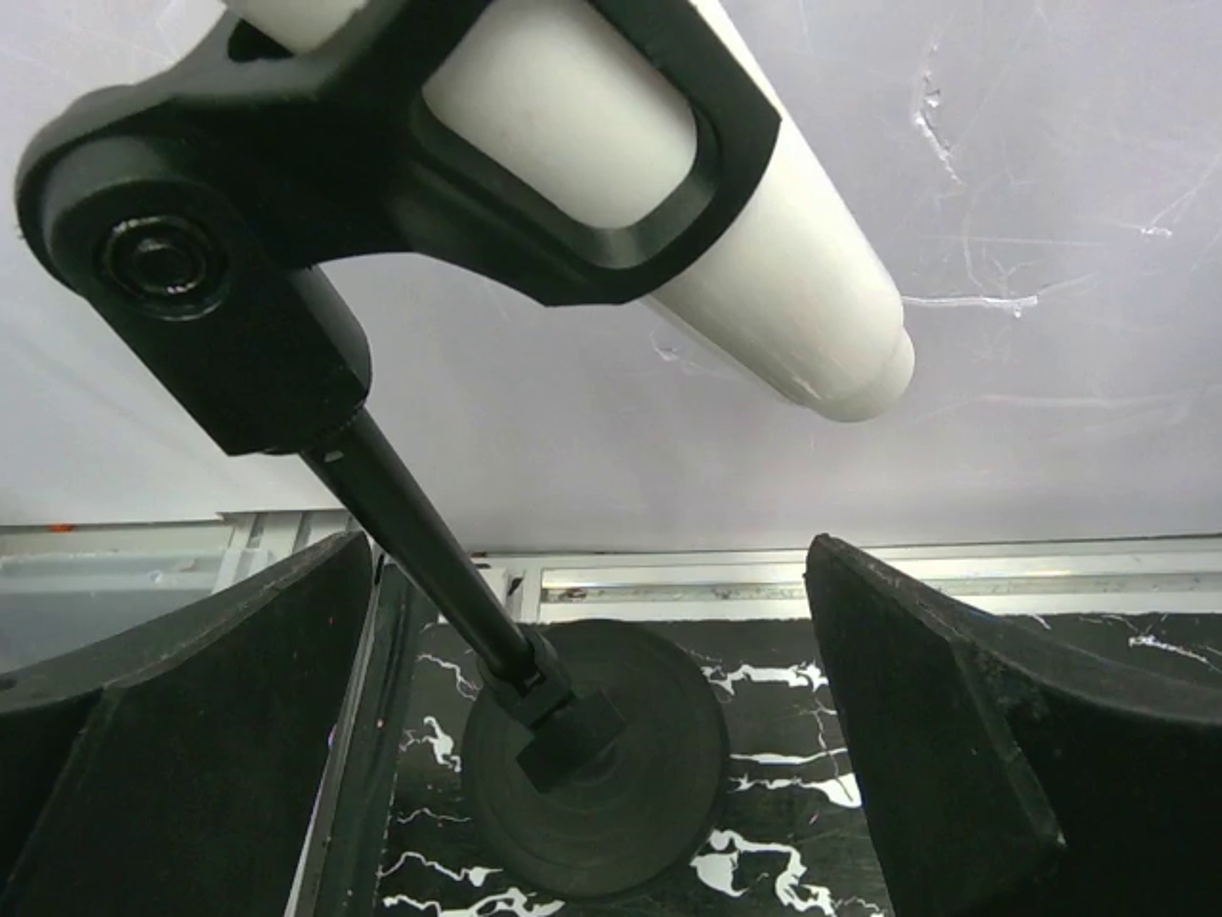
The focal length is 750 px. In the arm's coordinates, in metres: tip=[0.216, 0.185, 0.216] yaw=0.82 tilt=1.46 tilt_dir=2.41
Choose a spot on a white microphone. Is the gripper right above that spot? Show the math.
White microphone: at (545, 86)
Spot straight below the gripper: (587, 556)
Offset right in the image: about 0.011 m, ignoring height (the point only appears left of the landing spot because of the viewpoint)
Offset up in the image: about 0.000 m
Image right, in the arm's axes = (cos(yaw), sin(yaw)) = (cos(0.82), sin(0.82)) = (0.682, 0.731)
Image up, in the arm's axes = (-sin(yaw), cos(yaw)) = (-0.731, 0.682)
Move = offset right * image right + offset up * image up = 0.011 * (0.682, 0.731) + 0.000 * (-0.731, 0.682) = (0.008, 0.008) m
Goal = tip + move = (0.216, 0.185) + (0.008, 0.008) = (0.224, 0.193) m
Distance to move = sqrt(0.008^2 + 0.008^2) = 0.011 m
Lined up (within 0.02 m)? 0.011 < 0.02, so yes
